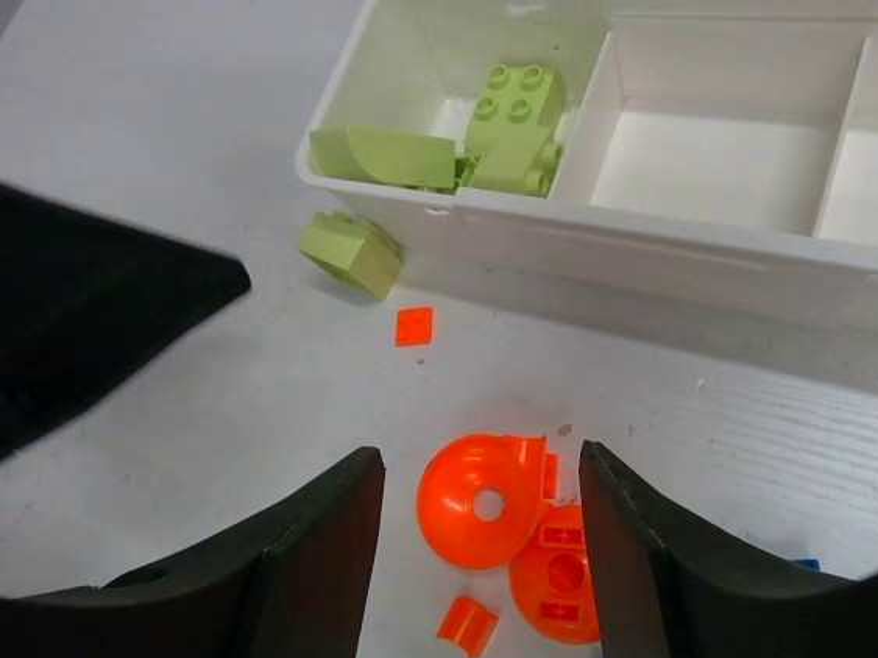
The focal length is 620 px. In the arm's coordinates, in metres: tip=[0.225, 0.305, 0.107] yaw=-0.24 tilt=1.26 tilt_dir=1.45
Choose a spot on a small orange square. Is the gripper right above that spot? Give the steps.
Small orange square: pixel (414, 326)
Where the gripper would land: (561, 505)
Error right in the image ~ -0.063 m
Error up in the image ~ 0.081 m
Image right, in the arm's axes = (cos(yaw), sin(yaw)) = (cos(-0.24), sin(-0.24)) = (0.971, -0.238)
Image up, in the arm's axes = (-sin(yaw), cos(yaw)) = (0.238, 0.971)
Move = error right * image right + error up * image up = -0.063 * (0.971, -0.238) + 0.081 * (0.238, 0.971) = (-0.042, 0.094) m
Goal = tip + move = (0.225, 0.305) + (-0.042, 0.094) = (0.183, 0.399) m
Length of the move = sqrt((-0.042)**2 + 0.094**2) = 0.103 m
Lined up (within 0.02 m)? 0.103 >= 0.02, so no
